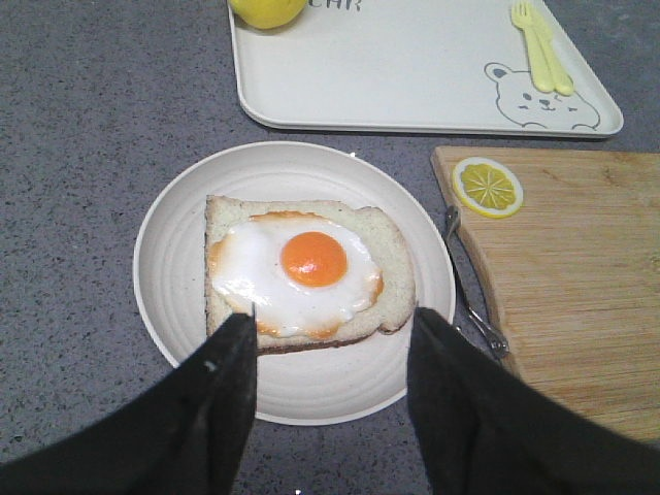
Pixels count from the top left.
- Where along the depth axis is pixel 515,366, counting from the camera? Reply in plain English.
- The camera is separated from pixel 515,366 by 32.0 cm.
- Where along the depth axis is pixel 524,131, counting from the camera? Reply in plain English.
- The camera is separated from pixel 524,131 by 48.1 cm.
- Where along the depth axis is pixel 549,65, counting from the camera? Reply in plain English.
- The camera is separated from pixel 549,65 by 55.7 cm.
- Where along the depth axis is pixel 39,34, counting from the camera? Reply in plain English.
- The camera is separated from pixel 39,34 by 41.5 cm.
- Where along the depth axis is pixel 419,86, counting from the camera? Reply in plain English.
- The camera is separated from pixel 419,86 by 49.5 cm.
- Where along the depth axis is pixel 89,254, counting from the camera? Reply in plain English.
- The camera is separated from pixel 89,254 by 31.5 cm.
